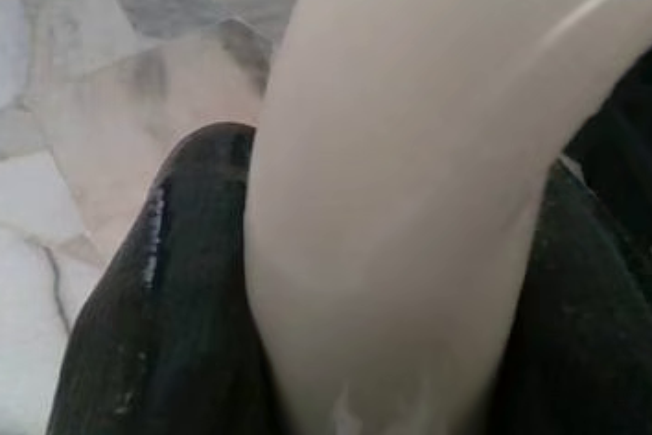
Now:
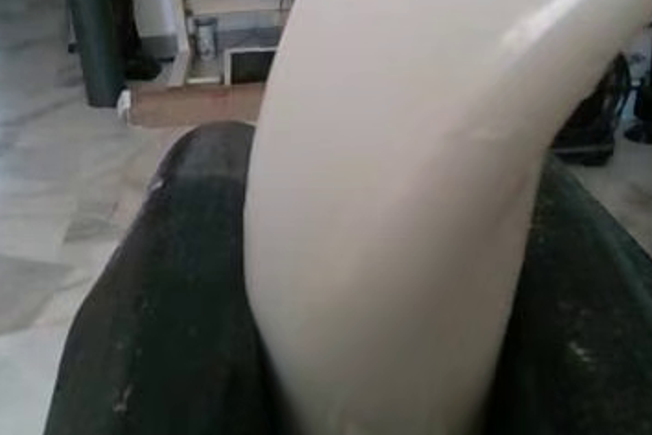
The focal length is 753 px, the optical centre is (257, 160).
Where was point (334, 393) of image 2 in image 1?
on the gripper
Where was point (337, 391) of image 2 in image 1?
on the gripper
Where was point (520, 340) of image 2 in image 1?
on the gripper
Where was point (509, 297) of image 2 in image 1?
on the gripper
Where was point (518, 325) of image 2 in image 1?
on the gripper
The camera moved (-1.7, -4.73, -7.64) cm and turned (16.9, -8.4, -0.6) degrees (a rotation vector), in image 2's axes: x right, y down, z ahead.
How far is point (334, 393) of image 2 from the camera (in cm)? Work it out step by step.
In image 1: it moves with the camera, so can't triangulate
Estimated depth ≈ 5.9 cm
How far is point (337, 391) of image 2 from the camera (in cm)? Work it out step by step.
In image 1: it moves with the camera, so can't triangulate
Estimated depth ≈ 5.9 cm
